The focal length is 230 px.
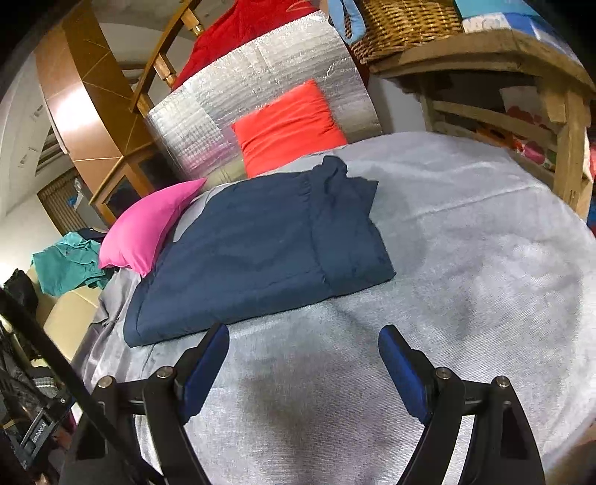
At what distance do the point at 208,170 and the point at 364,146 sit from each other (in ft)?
2.582

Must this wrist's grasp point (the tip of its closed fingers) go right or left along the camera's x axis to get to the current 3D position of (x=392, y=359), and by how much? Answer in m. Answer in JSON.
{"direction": "right", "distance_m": 0.039}

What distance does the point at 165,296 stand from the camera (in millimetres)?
293

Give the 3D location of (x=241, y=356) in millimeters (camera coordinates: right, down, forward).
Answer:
(-69, 107, 241)

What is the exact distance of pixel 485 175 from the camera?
265 millimetres

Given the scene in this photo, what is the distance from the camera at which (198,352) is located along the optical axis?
0.277 feet

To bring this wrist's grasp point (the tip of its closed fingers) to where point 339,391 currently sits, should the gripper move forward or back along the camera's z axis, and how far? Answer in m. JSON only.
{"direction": "forward", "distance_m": 0.036}

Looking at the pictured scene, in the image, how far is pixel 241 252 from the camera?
10.23 inches

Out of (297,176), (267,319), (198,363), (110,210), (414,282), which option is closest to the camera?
(198,363)

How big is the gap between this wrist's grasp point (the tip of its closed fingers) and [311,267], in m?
0.095

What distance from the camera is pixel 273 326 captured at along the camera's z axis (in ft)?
0.824

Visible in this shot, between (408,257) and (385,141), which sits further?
(385,141)

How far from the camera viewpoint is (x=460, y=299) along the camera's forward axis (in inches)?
6.56

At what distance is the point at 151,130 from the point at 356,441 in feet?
4.355

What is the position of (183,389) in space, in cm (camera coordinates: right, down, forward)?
(-4.2, 4.4, 6.4)

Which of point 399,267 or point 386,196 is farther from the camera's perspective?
point 386,196

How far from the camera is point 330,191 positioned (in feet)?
0.959

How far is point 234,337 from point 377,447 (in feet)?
0.678

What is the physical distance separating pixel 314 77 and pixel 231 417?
3.479 ft

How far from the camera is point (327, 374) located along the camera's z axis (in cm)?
18.2

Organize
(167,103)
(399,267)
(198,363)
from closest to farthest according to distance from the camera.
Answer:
(198,363)
(399,267)
(167,103)

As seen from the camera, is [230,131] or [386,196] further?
[230,131]

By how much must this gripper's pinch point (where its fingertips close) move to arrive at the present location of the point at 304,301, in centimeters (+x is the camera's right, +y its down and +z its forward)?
(0.2, 0.4, 10.8)

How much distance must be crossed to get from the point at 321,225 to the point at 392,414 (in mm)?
194

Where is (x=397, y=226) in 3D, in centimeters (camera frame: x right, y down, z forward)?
(12.6, -4.8, 28.1)

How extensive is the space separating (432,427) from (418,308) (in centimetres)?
15.7

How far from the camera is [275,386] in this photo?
19.5 centimetres
